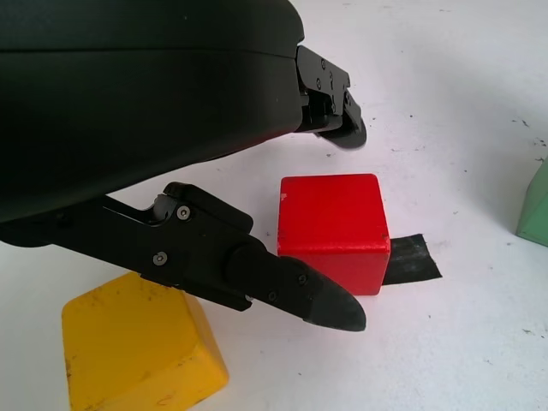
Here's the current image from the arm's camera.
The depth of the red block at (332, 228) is 143 millimeters.
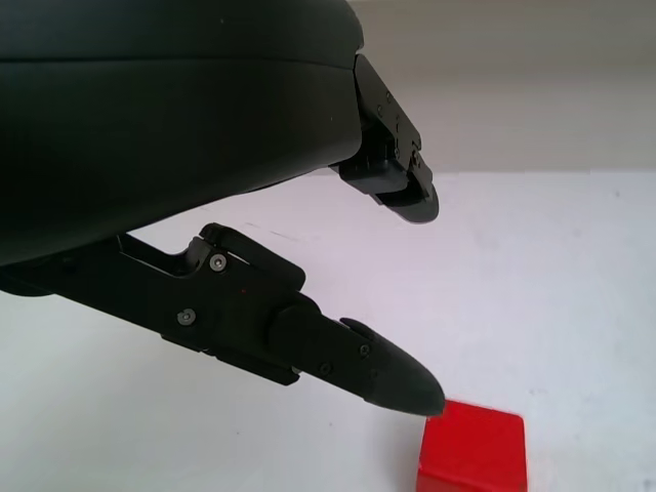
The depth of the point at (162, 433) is 260 millimeters.
